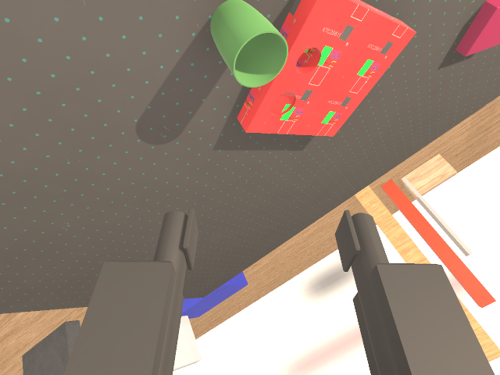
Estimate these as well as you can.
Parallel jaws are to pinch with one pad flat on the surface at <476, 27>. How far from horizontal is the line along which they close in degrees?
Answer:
0 degrees
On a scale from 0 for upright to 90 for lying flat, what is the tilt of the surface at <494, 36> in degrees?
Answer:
90 degrees
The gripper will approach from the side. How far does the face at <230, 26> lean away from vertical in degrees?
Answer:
2 degrees
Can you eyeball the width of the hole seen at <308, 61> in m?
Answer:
0.03 m
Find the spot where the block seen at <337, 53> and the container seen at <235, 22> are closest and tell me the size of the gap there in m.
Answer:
0.03 m
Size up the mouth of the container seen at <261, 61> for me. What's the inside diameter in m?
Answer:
0.04 m
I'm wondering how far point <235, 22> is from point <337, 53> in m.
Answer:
0.12 m
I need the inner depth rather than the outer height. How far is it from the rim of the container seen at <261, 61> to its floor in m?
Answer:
0.05 m
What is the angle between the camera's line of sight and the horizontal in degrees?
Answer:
29 degrees
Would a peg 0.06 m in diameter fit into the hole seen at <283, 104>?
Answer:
no
